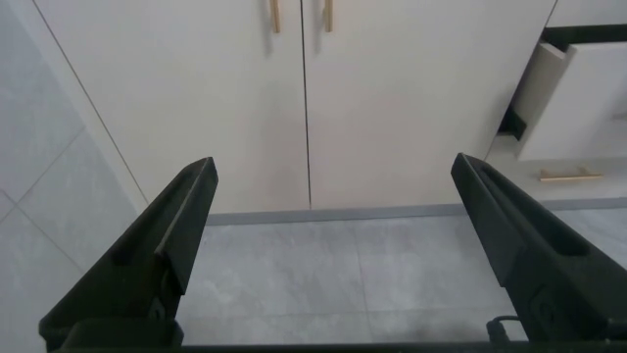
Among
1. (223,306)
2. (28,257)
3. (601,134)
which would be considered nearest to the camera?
(28,257)

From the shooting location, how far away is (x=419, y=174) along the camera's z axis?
0.752 meters

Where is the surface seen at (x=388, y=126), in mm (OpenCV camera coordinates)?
(154, -108, 649)

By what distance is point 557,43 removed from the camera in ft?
1.795

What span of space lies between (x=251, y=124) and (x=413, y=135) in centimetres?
34.0

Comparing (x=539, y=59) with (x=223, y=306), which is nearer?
(x=539, y=59)

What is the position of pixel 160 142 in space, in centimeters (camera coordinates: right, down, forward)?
(-31.2, -7.2, 63.6)

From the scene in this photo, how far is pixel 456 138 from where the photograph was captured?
0.682 meters

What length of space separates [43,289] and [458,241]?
0.921m

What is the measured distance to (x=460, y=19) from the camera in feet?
1.663

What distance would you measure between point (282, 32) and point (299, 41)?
3.0 centimetres

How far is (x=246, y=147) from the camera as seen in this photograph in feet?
2.177

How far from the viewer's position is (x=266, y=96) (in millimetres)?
584

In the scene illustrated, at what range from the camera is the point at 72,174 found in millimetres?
553

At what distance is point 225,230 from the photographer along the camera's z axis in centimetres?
91.9

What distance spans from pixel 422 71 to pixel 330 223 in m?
0.511

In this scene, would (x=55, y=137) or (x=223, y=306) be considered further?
(x=223, y=306)

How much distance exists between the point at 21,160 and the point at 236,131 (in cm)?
33.6

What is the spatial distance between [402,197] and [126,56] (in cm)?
66.1

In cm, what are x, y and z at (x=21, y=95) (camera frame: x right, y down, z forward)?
(-43.2, -12.1, 45.5)

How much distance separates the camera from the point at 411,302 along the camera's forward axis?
2.540 ft

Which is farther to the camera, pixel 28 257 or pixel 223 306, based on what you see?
pixel 223 306

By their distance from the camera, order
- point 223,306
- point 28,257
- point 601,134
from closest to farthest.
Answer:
1. point 28,257
2. point 601,134
3. point 223,306
